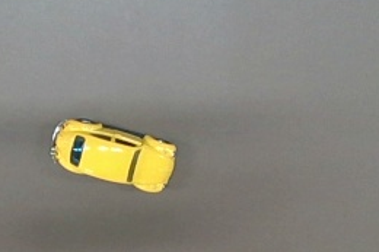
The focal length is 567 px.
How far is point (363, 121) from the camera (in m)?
0.51
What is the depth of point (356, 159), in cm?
51.5
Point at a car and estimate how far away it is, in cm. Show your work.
Location: (114, 154)
Edge pixels: (53, 138), (174, 171)
Apparent size = √((174 − 53)² + (171 − 138)²) = 125 px
Real size ≈ 10.9 cm
Depth = focal length × real size ÷ apparent size = 567 × 10.9 ÷ 125 = 49.4 cm
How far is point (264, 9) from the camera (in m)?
0.48
